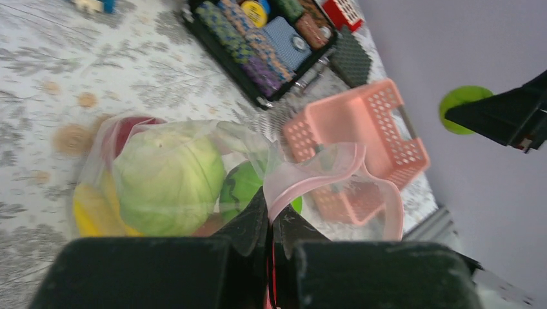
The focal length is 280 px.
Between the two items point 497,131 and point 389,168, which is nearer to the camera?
point 497,131

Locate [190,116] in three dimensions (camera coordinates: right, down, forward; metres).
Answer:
(-0.126, -0.061, 0.415)

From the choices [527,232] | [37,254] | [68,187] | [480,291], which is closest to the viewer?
[37,254]

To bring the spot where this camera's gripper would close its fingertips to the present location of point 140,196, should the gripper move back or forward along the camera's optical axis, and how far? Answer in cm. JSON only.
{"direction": "forward", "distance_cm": 5.5}

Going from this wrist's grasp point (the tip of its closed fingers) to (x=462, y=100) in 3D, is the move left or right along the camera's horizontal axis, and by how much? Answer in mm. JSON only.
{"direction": "right", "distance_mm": 239}

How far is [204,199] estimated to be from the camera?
204 mm

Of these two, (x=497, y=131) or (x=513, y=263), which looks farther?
(x=513, y=263)

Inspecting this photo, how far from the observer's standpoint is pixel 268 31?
51.1cm

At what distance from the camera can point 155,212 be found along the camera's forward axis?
205 millimetres

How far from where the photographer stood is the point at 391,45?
770mm

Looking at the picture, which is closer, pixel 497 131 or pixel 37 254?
pixel 37 254

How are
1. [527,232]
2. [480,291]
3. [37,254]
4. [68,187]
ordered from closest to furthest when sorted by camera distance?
[37,254] < [68,187] < [480,291] < [527,232]

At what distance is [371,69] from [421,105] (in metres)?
0.171

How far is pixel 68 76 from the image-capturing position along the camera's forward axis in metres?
0.339

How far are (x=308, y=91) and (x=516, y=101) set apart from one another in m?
0.340

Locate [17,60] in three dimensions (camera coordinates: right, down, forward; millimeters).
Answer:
(-297, -112, 316)

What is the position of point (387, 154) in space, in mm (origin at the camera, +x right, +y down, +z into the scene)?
(268, -6, 658)

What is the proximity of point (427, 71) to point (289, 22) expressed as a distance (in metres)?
0.401

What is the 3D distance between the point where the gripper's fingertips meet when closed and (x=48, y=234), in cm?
28.7

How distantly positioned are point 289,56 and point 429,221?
1.745ft

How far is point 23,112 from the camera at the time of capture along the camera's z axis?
1.008 ft

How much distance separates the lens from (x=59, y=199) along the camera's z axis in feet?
1.002

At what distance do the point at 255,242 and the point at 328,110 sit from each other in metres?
0.533

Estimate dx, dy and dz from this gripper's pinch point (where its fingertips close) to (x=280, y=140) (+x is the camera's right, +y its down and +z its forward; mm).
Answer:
(12, -50, 349)

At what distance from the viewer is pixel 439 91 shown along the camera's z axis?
704 millimetres

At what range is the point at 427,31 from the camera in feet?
2.270

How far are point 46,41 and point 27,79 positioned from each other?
5.6 centimetres
